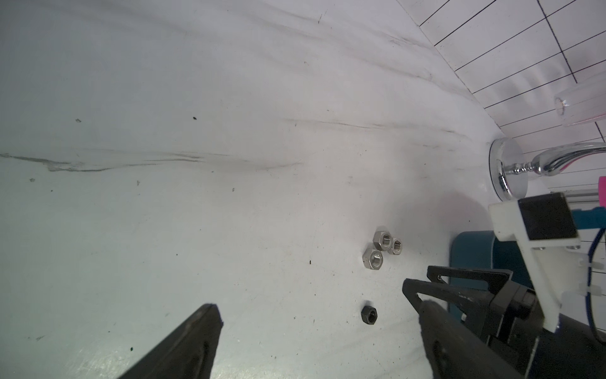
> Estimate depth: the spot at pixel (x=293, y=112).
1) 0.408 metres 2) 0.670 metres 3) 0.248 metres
3) 0.248 metres
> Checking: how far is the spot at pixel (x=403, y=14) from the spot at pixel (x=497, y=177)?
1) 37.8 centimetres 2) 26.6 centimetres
1) 37.8 centimetres
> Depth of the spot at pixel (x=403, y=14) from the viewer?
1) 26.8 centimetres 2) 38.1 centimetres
2) 38.1 centimetres
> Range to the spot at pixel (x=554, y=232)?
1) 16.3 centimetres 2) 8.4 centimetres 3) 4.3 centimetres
1) 16.3 centimetres
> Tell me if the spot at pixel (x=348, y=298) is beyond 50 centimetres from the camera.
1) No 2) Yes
1) No
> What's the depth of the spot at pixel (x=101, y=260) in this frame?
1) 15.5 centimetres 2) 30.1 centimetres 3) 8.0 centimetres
1) 15.5 centimetres
